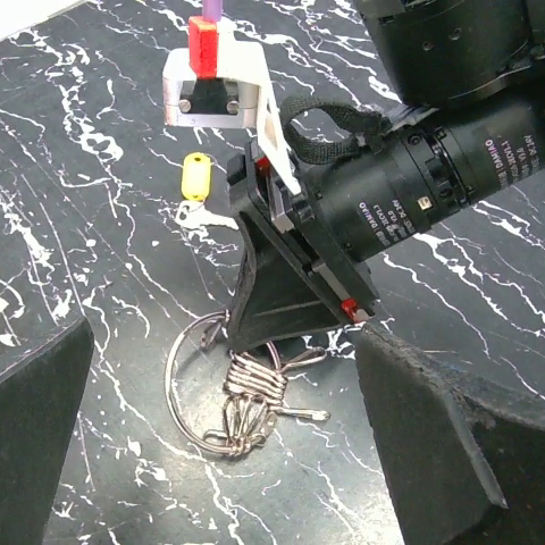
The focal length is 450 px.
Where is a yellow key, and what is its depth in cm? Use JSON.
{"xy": [198, 165], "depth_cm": 36.8}
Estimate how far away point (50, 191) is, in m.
0.358
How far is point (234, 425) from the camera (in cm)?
28.1
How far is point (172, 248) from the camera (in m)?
0.338
